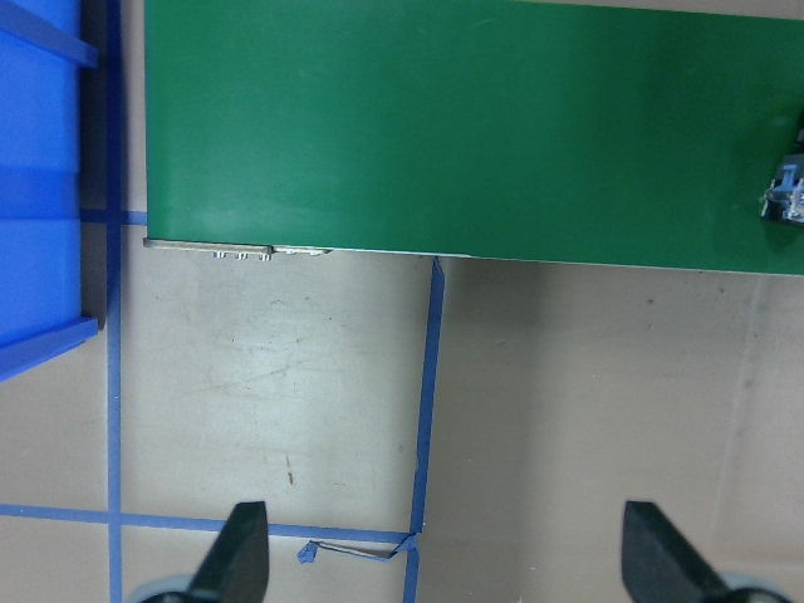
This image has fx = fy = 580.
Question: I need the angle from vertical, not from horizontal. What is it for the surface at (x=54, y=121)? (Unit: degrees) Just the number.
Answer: 3

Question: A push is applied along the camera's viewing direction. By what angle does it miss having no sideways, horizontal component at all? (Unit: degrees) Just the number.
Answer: 9

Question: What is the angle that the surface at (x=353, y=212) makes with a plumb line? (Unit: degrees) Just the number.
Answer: 87

